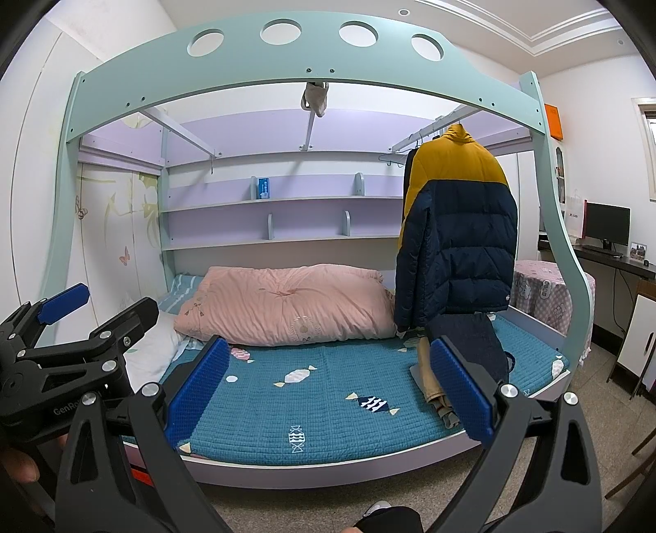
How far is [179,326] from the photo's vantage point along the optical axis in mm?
1640

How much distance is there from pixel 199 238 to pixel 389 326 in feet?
7.435

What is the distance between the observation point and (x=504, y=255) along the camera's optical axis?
61.84 inches

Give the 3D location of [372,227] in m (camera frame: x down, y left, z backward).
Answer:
(-0.428, -0.495, -2.844)

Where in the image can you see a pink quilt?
[287, 304]

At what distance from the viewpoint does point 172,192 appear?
2.549 metres

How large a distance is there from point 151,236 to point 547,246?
5.273 m

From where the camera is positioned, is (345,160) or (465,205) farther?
(345,160)

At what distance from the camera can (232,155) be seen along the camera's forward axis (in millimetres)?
2506

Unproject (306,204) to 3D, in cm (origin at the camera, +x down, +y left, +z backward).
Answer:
(-66.6, 24.4, -272.7)

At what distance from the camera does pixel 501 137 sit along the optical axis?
1.710m

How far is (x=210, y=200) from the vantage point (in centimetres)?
263.1

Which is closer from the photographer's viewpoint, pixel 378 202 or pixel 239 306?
pixel 239 306

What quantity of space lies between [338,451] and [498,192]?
73.36 inches

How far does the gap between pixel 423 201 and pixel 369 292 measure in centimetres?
82.4

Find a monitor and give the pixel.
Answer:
(607, 222)

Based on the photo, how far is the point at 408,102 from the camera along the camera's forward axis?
100.96 inches

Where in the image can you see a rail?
(422, 135)

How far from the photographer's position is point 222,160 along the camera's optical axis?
2.552m
